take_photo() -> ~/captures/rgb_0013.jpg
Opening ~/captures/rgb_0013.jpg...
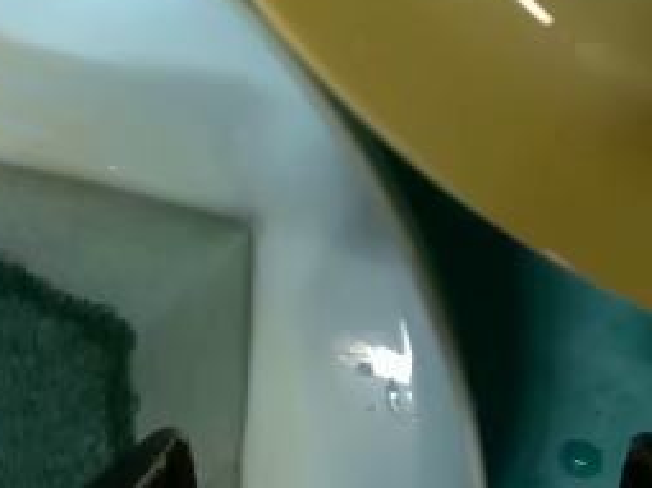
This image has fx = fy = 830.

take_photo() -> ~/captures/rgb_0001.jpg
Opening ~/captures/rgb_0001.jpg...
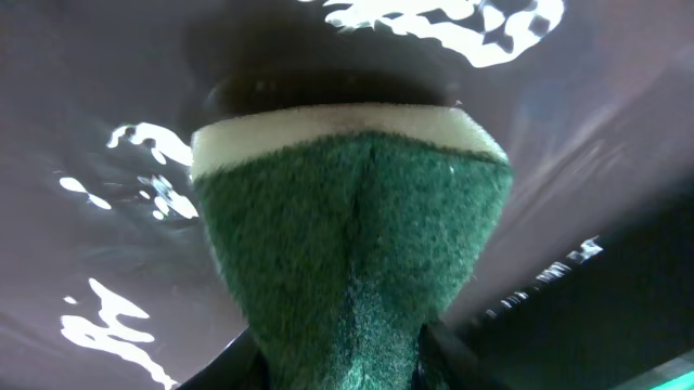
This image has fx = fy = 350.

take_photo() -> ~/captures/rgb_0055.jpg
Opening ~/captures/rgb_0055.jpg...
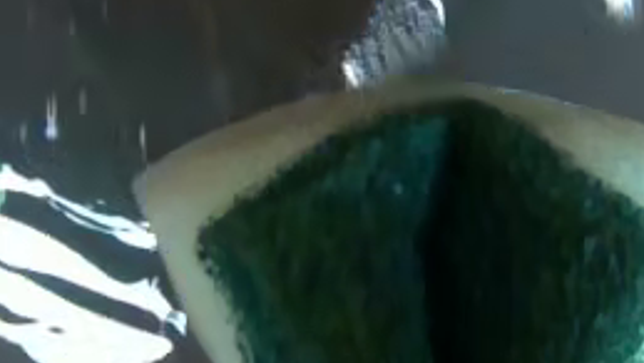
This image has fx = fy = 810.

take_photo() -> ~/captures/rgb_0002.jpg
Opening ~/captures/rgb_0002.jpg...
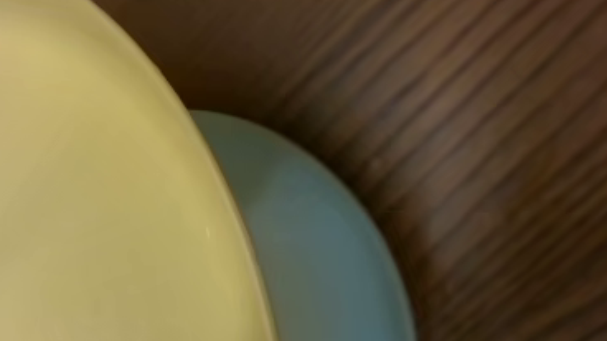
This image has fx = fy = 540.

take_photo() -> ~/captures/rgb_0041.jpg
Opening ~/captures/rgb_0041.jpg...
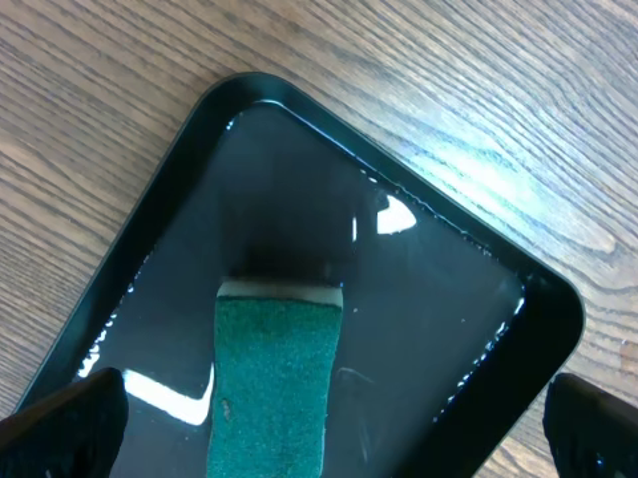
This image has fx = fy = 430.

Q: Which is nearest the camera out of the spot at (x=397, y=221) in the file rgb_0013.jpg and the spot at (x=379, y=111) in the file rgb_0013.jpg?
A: The spot at (x=379, y=111) in the file rgb_0013.jpg
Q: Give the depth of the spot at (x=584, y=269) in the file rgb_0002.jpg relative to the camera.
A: 183 mm
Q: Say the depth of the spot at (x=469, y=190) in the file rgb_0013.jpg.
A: 83 mm
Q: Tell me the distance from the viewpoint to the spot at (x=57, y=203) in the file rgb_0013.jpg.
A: 125 mm
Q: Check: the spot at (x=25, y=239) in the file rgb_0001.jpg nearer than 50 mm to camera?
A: No
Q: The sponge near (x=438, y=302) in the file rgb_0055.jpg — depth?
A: 72 mm
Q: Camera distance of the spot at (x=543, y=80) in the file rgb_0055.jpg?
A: 136 mm
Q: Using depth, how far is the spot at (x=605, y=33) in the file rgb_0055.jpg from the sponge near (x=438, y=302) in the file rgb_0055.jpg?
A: 79 mm
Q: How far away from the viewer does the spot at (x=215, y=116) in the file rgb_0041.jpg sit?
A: 186 mm
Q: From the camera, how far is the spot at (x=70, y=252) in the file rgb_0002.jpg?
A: 109 mm
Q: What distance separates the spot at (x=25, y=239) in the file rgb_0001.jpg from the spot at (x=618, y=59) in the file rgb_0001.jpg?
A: 157 mm
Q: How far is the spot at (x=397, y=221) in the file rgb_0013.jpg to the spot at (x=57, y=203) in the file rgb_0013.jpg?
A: 51 mm
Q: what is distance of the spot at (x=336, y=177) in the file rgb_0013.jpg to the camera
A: 111 mm
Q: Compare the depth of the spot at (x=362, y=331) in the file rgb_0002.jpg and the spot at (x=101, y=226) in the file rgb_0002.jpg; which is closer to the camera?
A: The spot at (x=101, y=226) in the file rgb_0002.jpg
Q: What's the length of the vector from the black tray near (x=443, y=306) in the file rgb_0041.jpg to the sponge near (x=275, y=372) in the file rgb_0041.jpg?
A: 91 mm
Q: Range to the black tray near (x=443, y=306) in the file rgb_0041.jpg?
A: 220 mm
